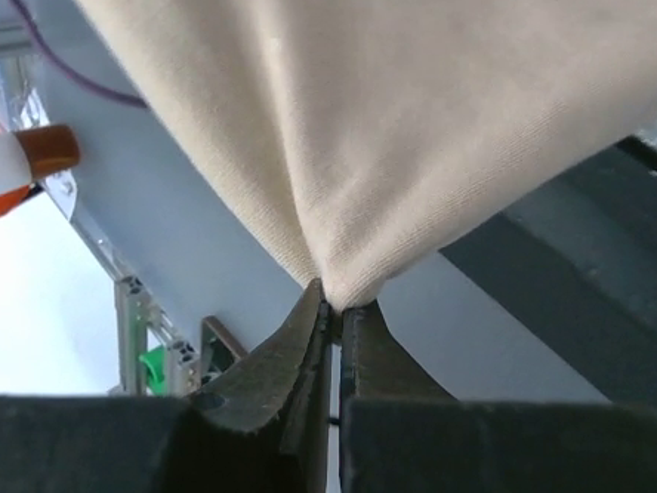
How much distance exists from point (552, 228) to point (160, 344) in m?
0.684

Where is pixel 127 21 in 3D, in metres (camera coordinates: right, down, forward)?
(-0.051, -0.057, 0.148)

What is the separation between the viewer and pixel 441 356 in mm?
380

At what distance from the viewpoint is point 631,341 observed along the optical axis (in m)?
0.272

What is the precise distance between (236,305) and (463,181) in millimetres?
477

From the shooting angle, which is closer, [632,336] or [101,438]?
[101,438]

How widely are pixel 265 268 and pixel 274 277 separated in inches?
0.49

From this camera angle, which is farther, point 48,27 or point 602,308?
point 48,27

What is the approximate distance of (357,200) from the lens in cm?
13.3

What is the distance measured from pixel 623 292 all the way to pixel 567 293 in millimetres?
29

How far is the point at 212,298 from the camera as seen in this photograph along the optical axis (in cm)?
62.5

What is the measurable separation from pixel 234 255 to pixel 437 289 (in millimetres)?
244

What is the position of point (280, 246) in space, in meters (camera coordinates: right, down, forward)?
(-0.012, 0.000, 0.147)

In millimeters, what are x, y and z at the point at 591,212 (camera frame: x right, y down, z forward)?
(122, -16, 263)

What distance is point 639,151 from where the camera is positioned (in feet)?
0.781

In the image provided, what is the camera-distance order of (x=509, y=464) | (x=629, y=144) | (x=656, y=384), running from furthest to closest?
(x=656, y=384), (x=629, y=144), (x=509, y=464)

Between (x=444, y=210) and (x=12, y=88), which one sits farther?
(x=12, y=88)

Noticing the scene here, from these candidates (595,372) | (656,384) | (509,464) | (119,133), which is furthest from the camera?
(119,133)

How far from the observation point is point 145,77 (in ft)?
0.492

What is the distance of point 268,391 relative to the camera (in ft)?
0.257

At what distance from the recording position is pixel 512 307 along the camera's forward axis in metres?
0.318

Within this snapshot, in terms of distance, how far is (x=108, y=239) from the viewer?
80.9cm

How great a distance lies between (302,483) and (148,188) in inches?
24.12
